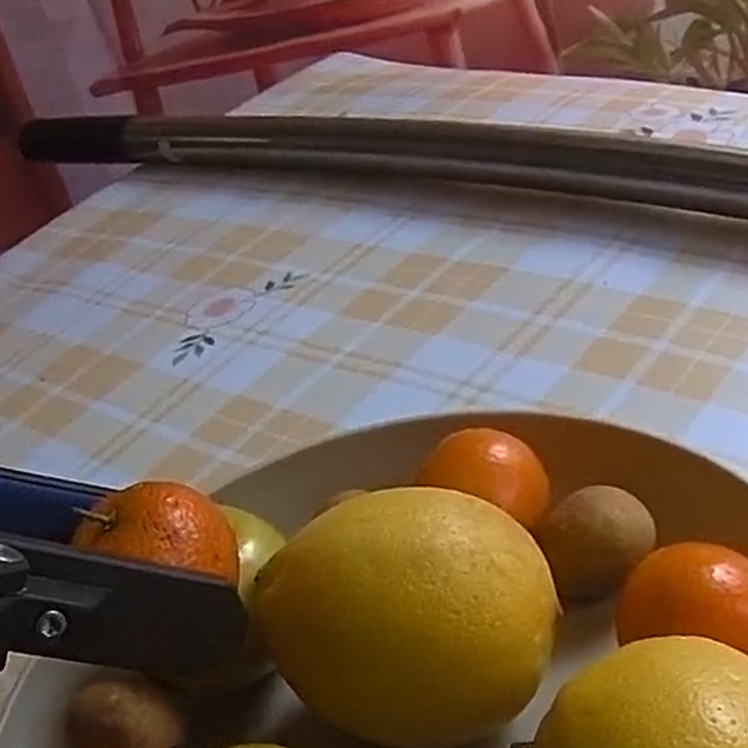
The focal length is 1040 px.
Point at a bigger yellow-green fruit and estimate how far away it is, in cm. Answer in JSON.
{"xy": [405, 608], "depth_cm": 20.0}
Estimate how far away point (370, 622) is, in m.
0.202
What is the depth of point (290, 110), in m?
0.621
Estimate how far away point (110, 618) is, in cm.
18.2
